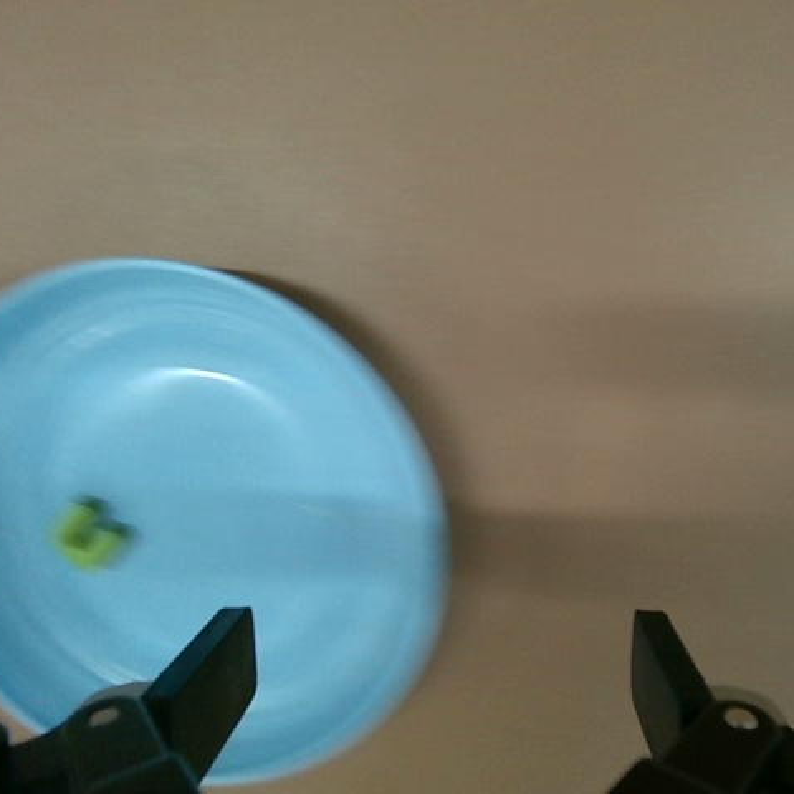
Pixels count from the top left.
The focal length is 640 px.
<question>Break down the path from the hand to the blue plate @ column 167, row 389 into its three gripper-frame parts.</question>
<answer>10.9 centimeters left / 6.1 centimeters up / 8.2 centimeters forward</answer>
